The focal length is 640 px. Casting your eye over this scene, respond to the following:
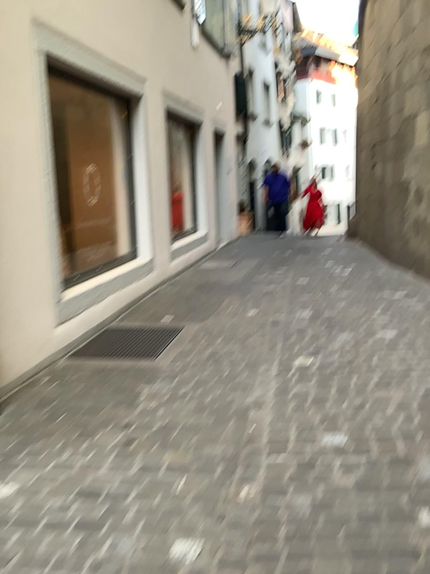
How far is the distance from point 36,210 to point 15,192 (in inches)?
10.1

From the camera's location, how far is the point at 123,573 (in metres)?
2.02

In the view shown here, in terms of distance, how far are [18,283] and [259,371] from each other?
1554 millimetres

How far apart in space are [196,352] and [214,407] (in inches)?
42.8

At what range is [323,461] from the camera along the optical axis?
2.70 meters

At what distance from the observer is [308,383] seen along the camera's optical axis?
3.67 meters

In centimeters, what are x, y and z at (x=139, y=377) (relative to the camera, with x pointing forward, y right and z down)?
(393, -46, 54)

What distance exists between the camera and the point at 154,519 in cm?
233

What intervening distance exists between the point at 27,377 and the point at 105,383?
19.6 inches

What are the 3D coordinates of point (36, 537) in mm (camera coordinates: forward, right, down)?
(2219, -605, 845)

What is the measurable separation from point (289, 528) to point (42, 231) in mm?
2640

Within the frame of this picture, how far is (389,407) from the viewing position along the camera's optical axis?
322cm

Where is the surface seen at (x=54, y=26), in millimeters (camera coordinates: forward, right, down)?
(4494, -1146, -1857)

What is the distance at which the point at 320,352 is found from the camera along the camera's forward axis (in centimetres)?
425

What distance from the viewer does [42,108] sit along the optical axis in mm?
4288

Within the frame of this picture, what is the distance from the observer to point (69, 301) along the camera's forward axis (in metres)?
4.84

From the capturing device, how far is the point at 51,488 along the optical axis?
255 cm
